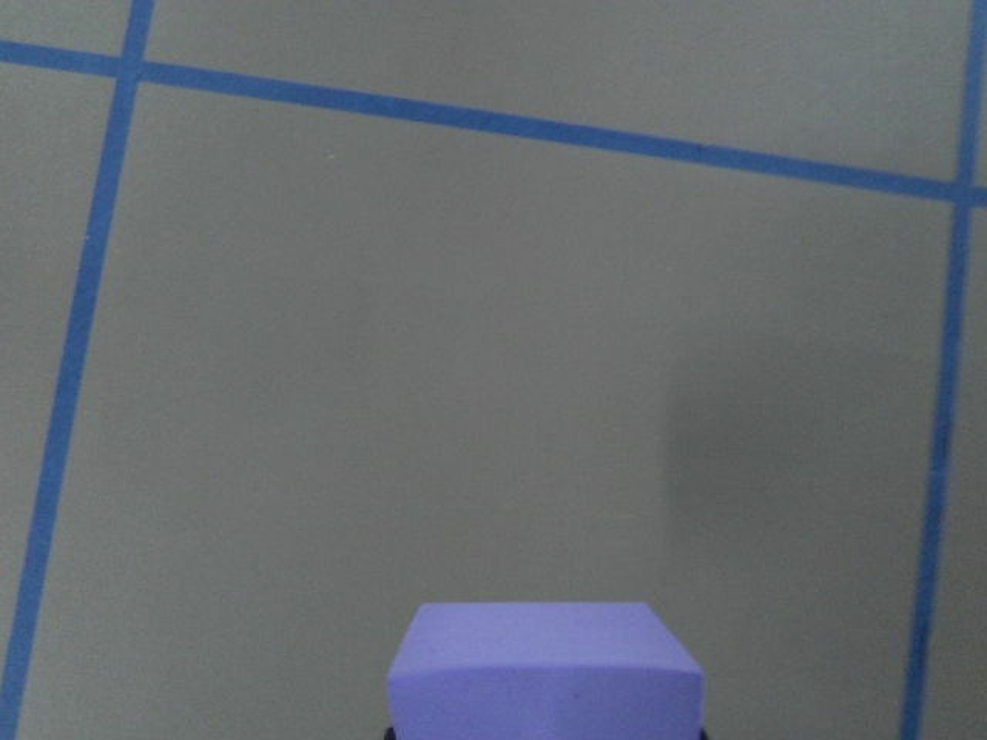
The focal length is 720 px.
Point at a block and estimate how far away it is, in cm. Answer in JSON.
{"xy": [625, 685], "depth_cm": 14.9}
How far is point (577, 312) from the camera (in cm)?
35.6
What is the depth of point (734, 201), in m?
0.364
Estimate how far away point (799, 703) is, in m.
0.344
